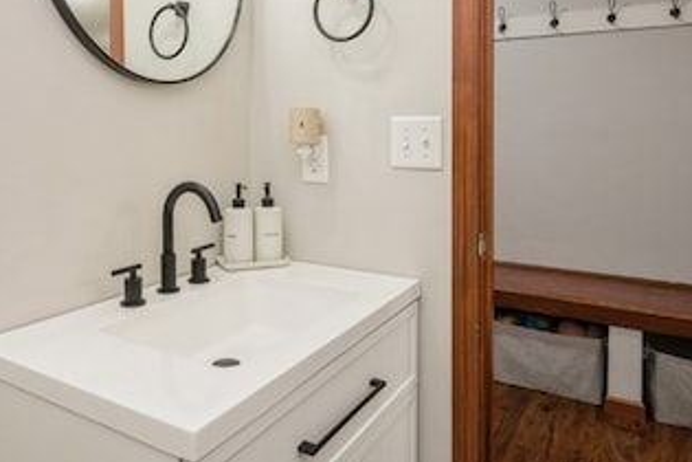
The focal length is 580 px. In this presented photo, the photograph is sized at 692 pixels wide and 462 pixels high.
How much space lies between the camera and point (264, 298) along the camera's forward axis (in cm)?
140

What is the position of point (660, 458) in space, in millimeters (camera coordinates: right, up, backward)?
(1172, -836, -2577)

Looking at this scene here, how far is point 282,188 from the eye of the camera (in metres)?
1.61

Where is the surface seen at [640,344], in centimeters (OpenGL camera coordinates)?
(124, -45, -280)

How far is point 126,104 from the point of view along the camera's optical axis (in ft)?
4.03

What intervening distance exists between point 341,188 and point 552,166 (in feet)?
7.05

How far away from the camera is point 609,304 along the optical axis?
279 centimetres

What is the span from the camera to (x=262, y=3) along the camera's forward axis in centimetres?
155

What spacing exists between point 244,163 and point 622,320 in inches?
75.2

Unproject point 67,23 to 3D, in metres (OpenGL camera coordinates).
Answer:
(-0.55, 0.41, -1.05)

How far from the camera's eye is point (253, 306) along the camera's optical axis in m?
1.41

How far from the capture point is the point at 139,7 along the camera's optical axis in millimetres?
1216

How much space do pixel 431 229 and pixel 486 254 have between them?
14cm

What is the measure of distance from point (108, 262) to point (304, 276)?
1.54 feet

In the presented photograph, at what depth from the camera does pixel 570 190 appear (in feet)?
10.9

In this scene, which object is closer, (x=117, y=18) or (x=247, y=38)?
(x=117, y=18)

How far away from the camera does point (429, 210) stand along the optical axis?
56.2 inches

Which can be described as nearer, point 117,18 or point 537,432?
point 117,18

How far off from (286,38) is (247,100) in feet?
0.68

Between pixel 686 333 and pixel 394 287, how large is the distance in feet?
5.78

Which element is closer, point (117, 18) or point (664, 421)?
point (117, 18)

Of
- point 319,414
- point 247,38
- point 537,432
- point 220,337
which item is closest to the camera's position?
point 319,414

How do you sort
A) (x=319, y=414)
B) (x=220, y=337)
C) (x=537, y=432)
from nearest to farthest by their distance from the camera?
(x=319, y=414) → (x=220, y=337) → (x=537, y=432)
